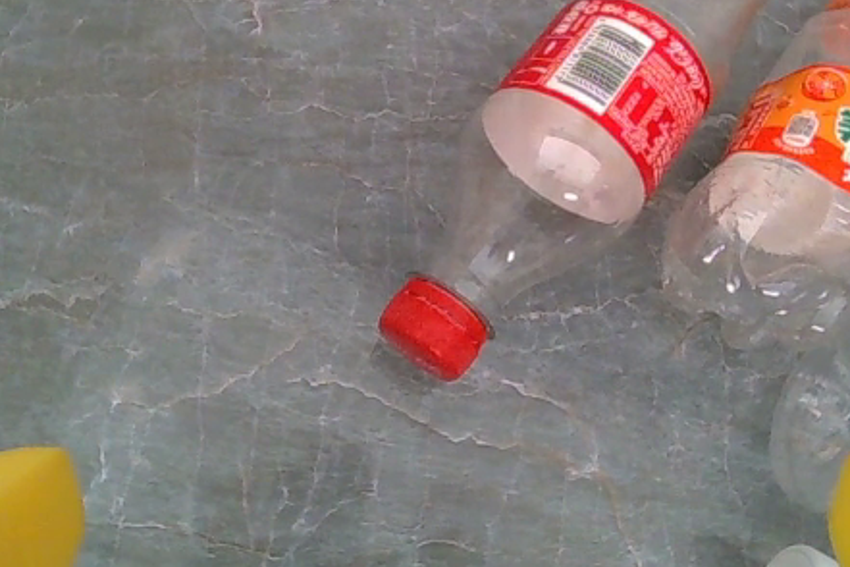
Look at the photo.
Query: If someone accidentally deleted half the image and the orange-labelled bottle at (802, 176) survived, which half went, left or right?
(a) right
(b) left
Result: b
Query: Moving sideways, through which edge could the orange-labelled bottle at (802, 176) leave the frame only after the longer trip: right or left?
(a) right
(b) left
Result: b
